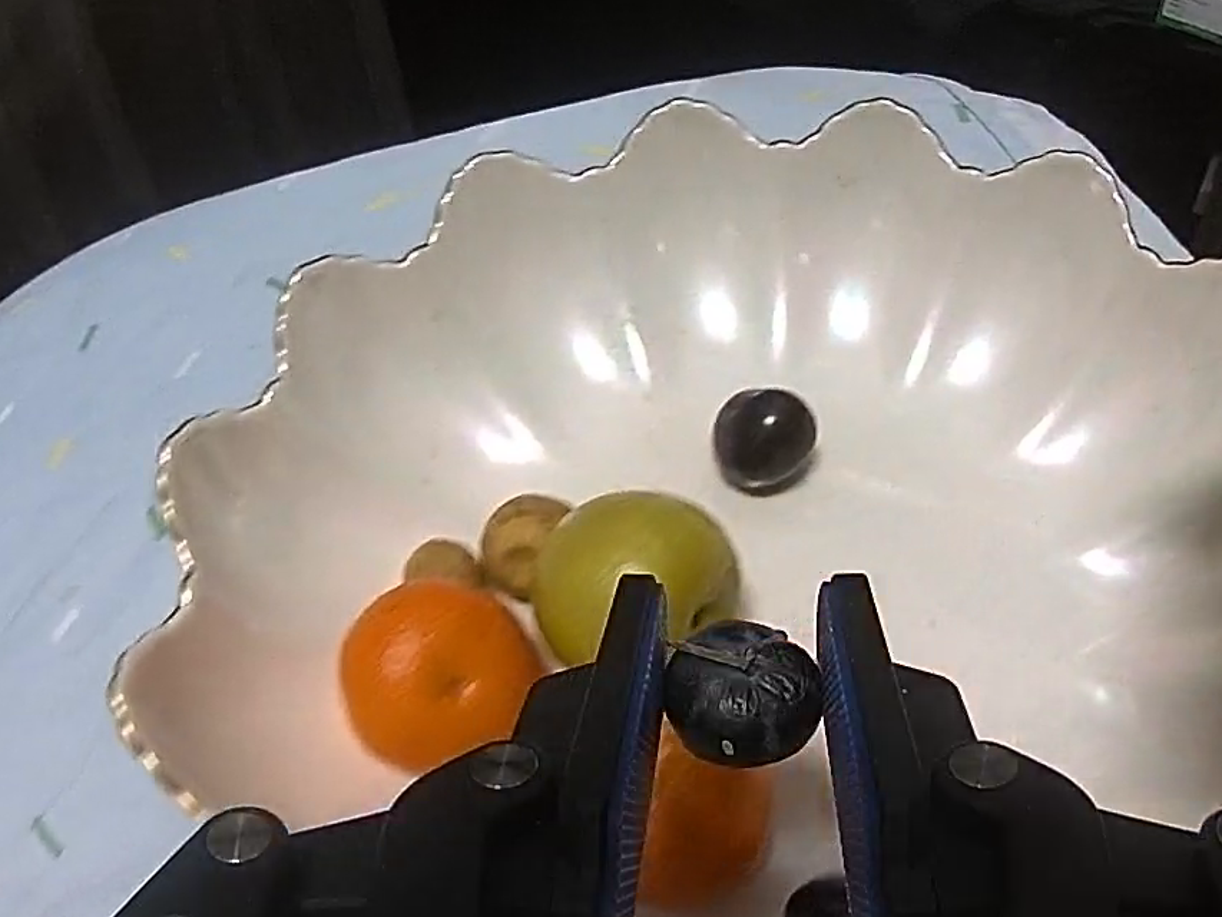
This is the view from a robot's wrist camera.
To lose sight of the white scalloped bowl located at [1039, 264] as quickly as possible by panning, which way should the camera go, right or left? Left.
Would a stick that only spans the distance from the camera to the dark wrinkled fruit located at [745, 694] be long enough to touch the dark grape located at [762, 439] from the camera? No.
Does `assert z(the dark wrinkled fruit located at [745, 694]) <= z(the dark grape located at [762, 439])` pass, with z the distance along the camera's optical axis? Yes.
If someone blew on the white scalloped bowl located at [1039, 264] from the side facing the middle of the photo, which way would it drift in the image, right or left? Right.
